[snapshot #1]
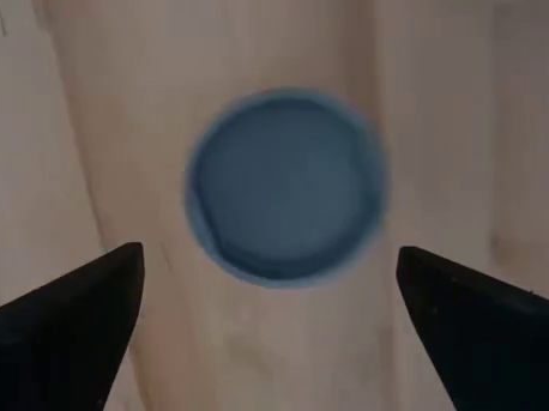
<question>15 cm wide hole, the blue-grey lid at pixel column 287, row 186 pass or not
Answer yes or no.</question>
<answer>Yes.</answer>
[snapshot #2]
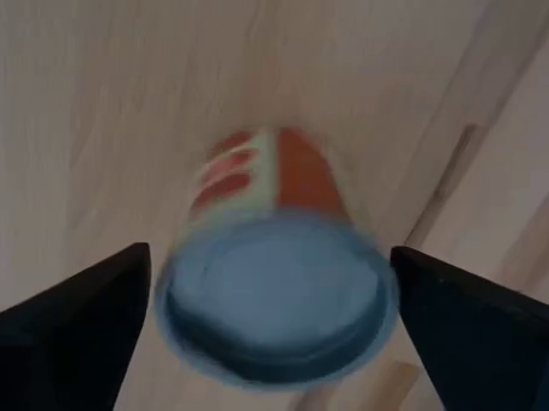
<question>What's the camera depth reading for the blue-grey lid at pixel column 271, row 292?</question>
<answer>10.5 cm.</answer>
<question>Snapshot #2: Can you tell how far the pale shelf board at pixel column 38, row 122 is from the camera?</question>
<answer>14.5 cm.</answer>
